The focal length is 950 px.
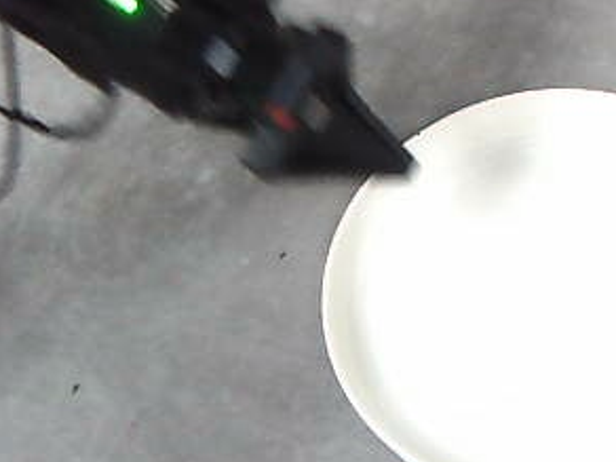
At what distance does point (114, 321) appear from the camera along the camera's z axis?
20.31 inches

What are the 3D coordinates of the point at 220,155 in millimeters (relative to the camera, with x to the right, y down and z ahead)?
(-48, -42, 554)

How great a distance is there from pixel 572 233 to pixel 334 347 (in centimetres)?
12.5

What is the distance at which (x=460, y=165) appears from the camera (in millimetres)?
477

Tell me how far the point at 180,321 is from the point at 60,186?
135 mm

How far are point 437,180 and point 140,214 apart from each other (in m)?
0.172

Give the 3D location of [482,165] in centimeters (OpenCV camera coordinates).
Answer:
(8.6, -3.3, 47.0)

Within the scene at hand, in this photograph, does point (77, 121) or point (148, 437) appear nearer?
point (148, 437)

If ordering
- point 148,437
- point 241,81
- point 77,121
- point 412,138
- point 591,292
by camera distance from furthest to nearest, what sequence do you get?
point 77,121, point 412,138, point 148,437, point 591,292, point 241,81

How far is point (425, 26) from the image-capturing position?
0.560 metres

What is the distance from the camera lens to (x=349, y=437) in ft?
1.420

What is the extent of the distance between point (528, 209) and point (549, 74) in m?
0.095

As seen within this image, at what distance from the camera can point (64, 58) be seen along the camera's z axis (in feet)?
1.213

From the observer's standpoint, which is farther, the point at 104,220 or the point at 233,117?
the point at 104,220

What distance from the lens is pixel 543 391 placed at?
404 millimetres

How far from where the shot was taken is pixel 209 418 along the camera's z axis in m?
0.464

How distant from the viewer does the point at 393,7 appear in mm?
578

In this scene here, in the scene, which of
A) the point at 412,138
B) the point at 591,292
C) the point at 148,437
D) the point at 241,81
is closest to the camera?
the point at 241,81

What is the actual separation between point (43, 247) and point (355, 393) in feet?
0.749

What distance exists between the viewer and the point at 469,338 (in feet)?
1.411

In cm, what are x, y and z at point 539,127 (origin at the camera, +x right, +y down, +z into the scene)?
(11.5, -5.3, 47.0)

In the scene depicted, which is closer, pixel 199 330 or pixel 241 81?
pixel 241 81
